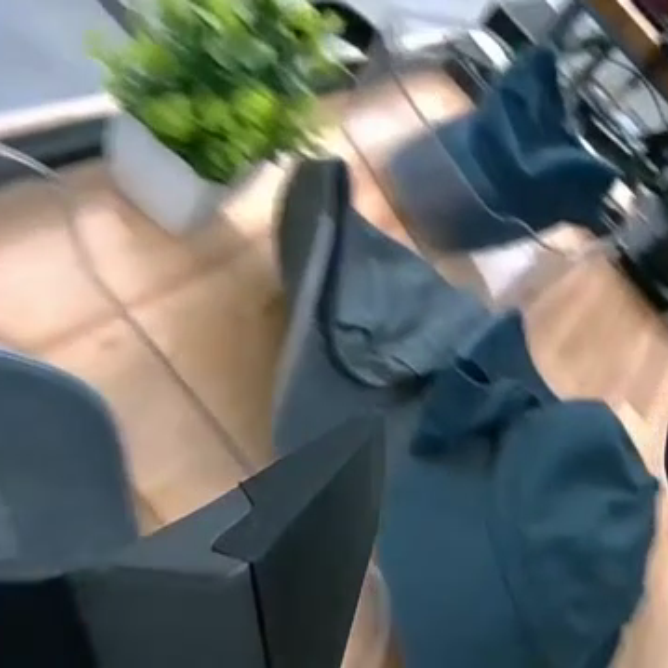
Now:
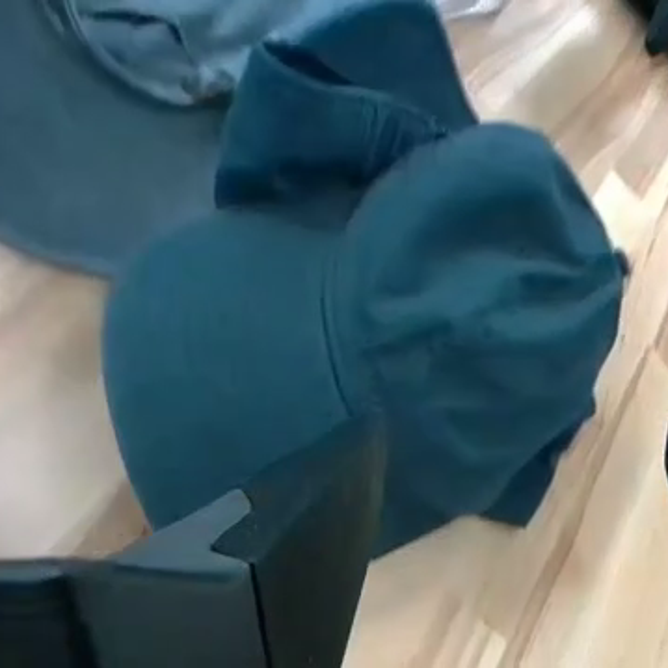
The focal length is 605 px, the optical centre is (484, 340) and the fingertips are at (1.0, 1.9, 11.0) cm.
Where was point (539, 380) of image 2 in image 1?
[618, 575]
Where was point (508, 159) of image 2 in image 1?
[591, 426]
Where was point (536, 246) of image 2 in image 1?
[610, 480]
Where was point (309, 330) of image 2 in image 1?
[483, 544]
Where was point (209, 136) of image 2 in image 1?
[394, 403]
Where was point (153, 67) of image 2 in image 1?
[359, 358]
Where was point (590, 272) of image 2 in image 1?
[643, 495]
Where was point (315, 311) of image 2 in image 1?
[484, 531]
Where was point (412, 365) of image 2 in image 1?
[550, 569]
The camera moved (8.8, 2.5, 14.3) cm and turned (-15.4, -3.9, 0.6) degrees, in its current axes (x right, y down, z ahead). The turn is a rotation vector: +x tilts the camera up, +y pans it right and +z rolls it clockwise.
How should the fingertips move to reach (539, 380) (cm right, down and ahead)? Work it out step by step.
Match in image 1: (618, 575)
Lens distortion: small
Corrected for the turn = (618, 575) rotated by (15.4, 3.9, -0.6) degrees = (654, 403)
Disparity in x = 654 - 539 = 115 px
Pixels from centre = 654 - 484 = 170 px
Depth = (focal length * move right - pixels from centre * move ahead) / disparity = (605 * 8.8 - 170 * 14.3) / 115 = (5324 - 2431) / 115 = 2893 / 115 = 25.2 cm
Right of the camera = (x - centre x) * depth / focal length = (539 - 484) * 25.2 / 605 = 2.3 cm
Down from the camera = (y - centre y) * depth / focal length = (380 - 340) * 25.2 / 605 = 1.7 cm
From the fingertips = (right, down, depth) - fingertips = (2.3, 1.7, 25.2) - (1.0, 1.9, 11.0) = (1.3, -0.2, 14.2) cm
Between the fingers? no
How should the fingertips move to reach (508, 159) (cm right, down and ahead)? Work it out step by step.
Match in image 1: (591, 426)
Lens distortion: small
Corrected for the turn = (591, 426) rotated by (15.4, 3.9, -0.6) degrees = (634, 261)
Disparity in x = 634 - 508 = 126 px
Pixels from centre = 634 - 484 = 150 px
Depth = (focal length * move right - pixels from centre * move ahead) / disparity = (605 * 8.8 - 150 * 14.3) / 126 = (5324 - 2145) / 126 = 3179 / 126 = 25.2 cm
Right of the camera = (x - centre x) * depth / focal length = (508 - 484) * 25.2 / 605 = 1.0 cm
Down from the camera = (y - centre y) * depth / focal length = (159 - 340) * 25.2 / 605 = -7.5 cm
From the fingertips = (right, down, depth) - fingertips = (1.0, -7.5, 25.2) - (1.0, 1.9, 11.0) = (0.0, -9.4, 14.2) cm
Between the fingers? no
